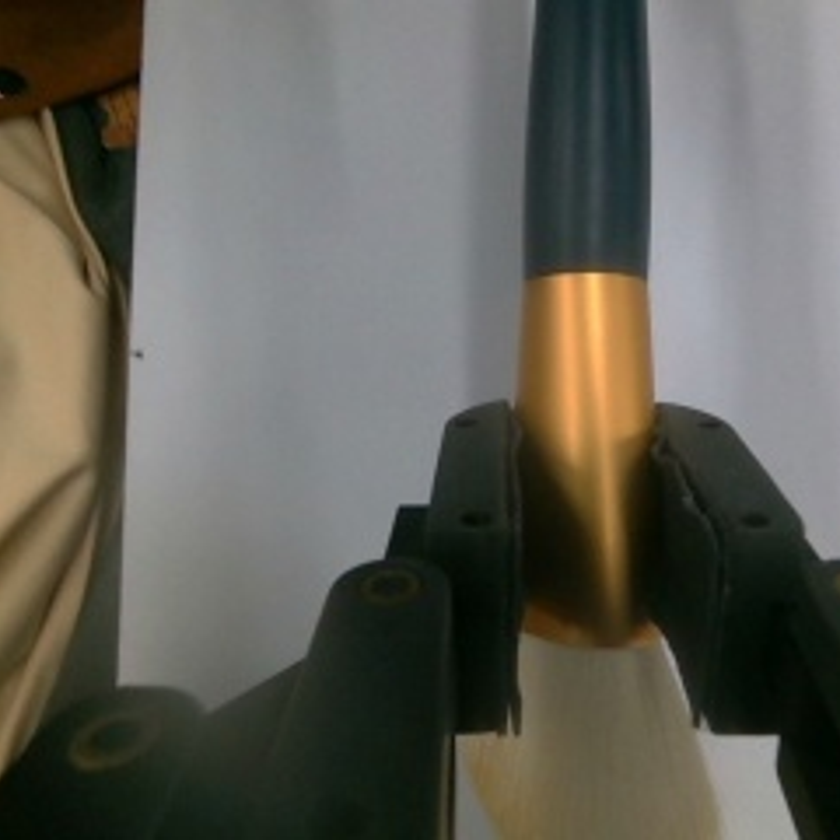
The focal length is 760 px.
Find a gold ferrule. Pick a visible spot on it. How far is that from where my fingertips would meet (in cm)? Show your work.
Where the fingertips would meet: pixel (573, 463), depth ≈ 11.2 cm
Gold ferrule: pixel (582, 400), depth ≈ 8.1 cm
Forward = object depth − fingertip depth = 8.1 − 11.2 = -3.1 cm
Right of the fingertips ≈ -0.1 cm
Down from the fingertips ≈ -0.8 cm
Distance = √(forward² + right² + down²) = √((-3.1)² + (-0.1)² + (-0.8)²) = 3.2 cm
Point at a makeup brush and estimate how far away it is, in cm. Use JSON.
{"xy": [593, 775], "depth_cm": 7.7}
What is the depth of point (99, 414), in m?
0.244
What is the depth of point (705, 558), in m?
0.068
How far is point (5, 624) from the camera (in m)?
0.230
